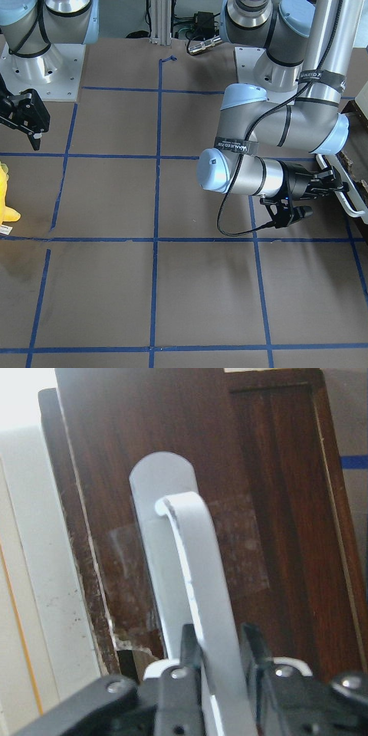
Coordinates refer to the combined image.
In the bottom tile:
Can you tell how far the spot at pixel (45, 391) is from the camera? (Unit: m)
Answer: About 0.218 m
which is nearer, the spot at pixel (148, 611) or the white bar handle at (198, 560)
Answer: The white bar handle at (198, 560)
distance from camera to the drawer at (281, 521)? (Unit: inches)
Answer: About 10.1 in
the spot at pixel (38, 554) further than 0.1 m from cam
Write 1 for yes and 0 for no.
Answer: 1
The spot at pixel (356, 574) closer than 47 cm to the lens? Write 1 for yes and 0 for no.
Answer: 1
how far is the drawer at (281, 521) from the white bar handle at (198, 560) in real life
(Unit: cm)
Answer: About 14.2 cm
